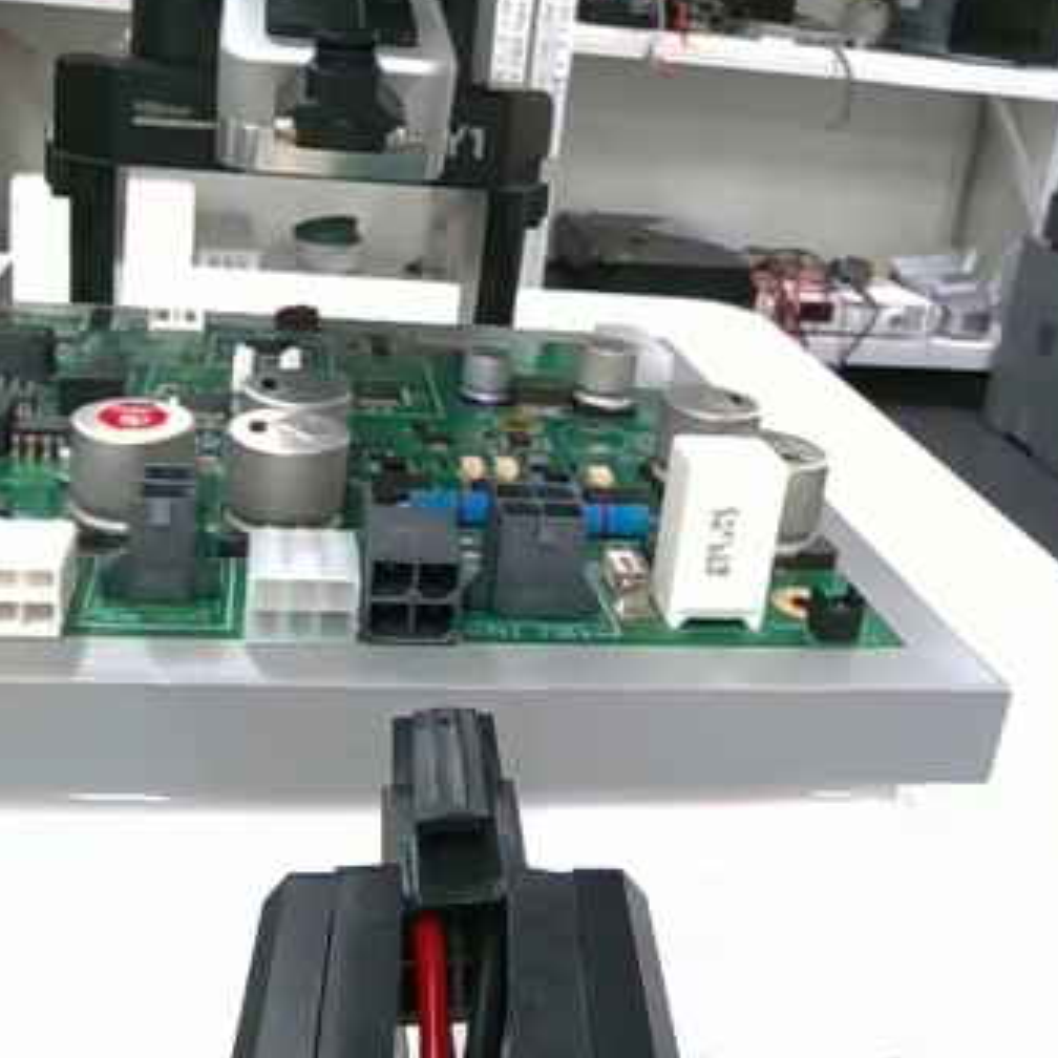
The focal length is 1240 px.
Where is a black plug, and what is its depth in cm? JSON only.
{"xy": [455, 829], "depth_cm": 10.9}
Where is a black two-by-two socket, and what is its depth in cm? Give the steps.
Pixel: (414, 562)
Edges: (363, 566), (461, 566)
Size in pixels = 461 − 363 = 98 px
Actual size ≈ 1.3 cm
Distance = focal length × actual size / size in pixels = 1240 × 1.3 / 98 = 16.4 cm
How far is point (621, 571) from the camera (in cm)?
18.2
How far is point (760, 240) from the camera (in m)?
2.931
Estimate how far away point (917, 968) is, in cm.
18.7
